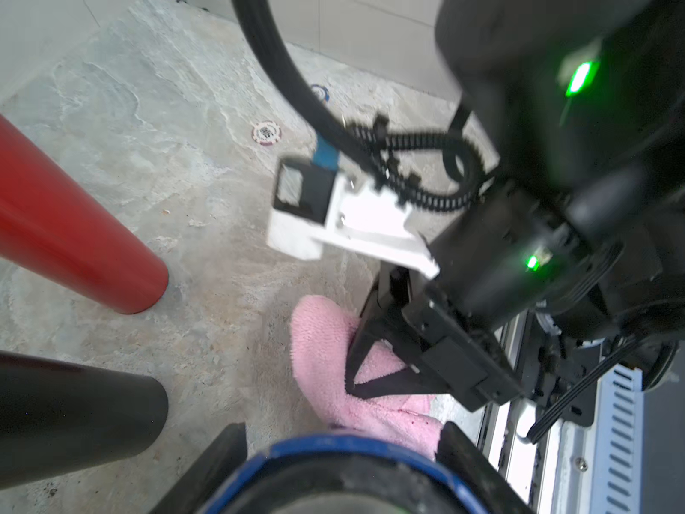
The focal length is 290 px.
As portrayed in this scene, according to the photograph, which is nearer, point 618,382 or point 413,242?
point 413,242

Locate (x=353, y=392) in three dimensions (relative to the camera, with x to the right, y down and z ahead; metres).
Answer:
(0.007, 0.084, 0.187)

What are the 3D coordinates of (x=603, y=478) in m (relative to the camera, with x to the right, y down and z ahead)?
(0.233, 0.185, 0.248)

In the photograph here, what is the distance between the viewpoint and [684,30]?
0.259ft

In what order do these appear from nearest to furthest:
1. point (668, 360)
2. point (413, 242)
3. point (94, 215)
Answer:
point (413, 242)
point (94, 215)
point (668, 360)

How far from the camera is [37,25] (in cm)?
42.7

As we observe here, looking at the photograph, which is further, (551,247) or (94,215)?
(94,215)

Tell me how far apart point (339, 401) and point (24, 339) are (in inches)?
12.59

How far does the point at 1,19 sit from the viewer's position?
39.5 centimetres

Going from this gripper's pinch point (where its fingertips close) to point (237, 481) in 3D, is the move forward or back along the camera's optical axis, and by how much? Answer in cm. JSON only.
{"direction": "back", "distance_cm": 2.3}

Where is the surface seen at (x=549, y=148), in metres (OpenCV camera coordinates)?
(0.073, -0.035, 0.103)

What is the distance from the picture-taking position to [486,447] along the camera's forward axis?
0.831ft

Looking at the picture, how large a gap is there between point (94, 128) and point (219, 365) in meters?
0.355

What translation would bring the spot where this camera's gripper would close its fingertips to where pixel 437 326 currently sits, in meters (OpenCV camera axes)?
(0.042, -0.025, 0.032)

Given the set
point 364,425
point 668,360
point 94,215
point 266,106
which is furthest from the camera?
point 266,106

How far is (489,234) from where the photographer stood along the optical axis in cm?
13.0

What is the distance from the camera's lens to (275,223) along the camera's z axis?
0.147 meters

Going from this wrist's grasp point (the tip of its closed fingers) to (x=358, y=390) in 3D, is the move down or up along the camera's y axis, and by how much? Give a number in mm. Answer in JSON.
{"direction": "down", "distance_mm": 29}

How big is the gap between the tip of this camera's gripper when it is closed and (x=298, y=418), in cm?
19.1

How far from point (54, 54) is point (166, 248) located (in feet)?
1.276

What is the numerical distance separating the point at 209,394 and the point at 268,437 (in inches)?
2.63

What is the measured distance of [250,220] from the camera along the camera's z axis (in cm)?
34.4

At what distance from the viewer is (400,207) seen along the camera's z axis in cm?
14.5

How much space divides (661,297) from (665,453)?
18.2 cm

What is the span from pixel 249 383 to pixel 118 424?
0.327ft

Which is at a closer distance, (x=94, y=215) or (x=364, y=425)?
(x=364, y=425)

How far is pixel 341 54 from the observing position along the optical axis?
0.518 m
